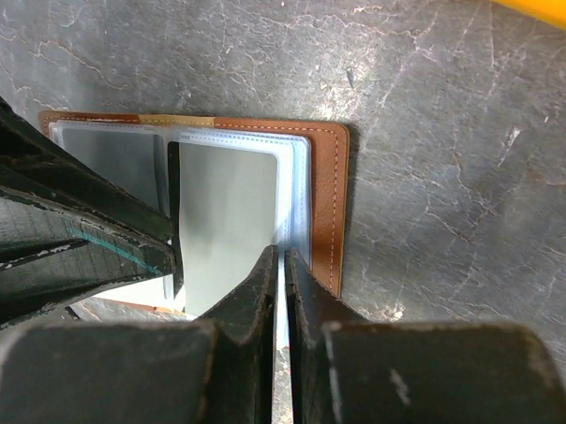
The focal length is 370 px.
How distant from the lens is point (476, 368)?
0.032 metres

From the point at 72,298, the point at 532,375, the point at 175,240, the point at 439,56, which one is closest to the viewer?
the point at 532,375

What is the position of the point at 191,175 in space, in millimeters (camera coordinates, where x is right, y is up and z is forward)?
(-40, 16, 159)

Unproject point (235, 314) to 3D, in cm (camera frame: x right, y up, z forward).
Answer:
(-1.1, -2.3, 8.2)

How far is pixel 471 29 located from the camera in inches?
4.37

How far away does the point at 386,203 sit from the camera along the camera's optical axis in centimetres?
13.6

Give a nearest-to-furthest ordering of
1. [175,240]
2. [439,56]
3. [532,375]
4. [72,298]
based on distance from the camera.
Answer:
[532,375] < [439,56] < [72,298] < [175,240]

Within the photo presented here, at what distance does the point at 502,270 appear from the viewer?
0.405 feet

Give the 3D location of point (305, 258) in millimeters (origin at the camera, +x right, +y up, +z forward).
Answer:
(9, -19, 149)

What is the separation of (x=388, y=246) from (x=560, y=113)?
68mm

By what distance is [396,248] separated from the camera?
0.138 metres

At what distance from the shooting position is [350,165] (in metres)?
0.139

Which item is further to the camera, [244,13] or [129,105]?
[129,105]

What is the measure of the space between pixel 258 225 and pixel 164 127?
0.060 meters

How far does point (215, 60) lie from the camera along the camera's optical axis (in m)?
0.154

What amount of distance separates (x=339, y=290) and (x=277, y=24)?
0.108 meters

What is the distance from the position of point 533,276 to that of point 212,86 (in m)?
0.141

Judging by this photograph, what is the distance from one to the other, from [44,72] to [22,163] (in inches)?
3.72

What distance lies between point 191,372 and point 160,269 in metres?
0.129

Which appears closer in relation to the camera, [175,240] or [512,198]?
[512,198]

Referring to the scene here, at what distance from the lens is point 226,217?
0.158m

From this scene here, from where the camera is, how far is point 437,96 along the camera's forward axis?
0.120 meters
